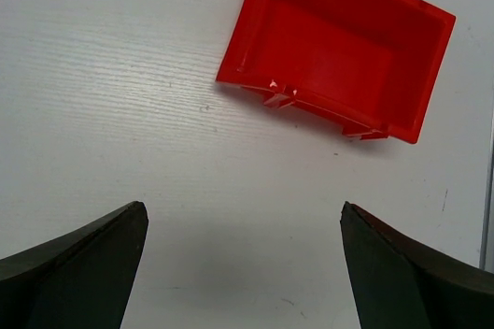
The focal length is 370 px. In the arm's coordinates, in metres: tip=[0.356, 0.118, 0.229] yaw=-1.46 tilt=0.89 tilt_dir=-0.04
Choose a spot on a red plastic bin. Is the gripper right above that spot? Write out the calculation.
Red plastic bin: pixel (330, 41)
Going straight down, the gripper lands at: (213, 185)
Offset right in the picture ≈ 0.118 m
Offset up in the picture ≈ 0.149 m
Picture right, in the arm's axes = (cos(yaw), sin(yaw)) = (cos(-1.46), sin(-1.46)) = (0.111, -0.994)
Picture up, in the arm's axes = (-sin(yaw), cos(yaw)) = (0.994, 0.111)
Move = offset right × picture right + offset up × picture up = 0.118 × (0.111, -0.994) + 0.149 × (0.994, 0.111) = (0.161, -0.101) m
Target = tip + move = (0.356, 0.118) + (0.161, -0.101) = (0.517, 0.017) m
Distance to move = √(0.161² + (-0.101)²) = 0.190 m
Lined up (within 0.02 m)? 0.190 ≥ 0.02, so no
